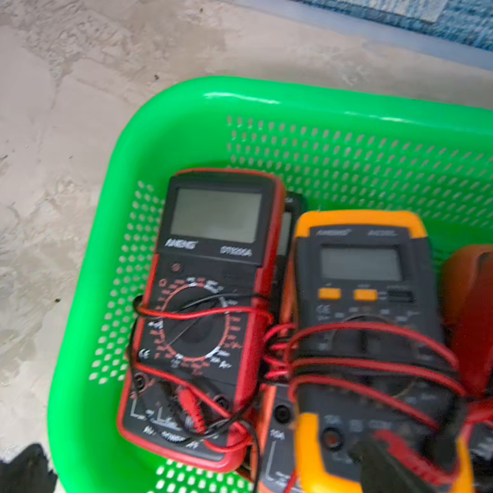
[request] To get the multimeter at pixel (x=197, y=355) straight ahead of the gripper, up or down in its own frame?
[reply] Down.
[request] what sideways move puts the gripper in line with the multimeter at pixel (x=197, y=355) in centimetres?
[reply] Left by 0.5 centimetres.
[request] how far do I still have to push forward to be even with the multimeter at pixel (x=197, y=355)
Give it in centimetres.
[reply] Around 10.3 centimetres.
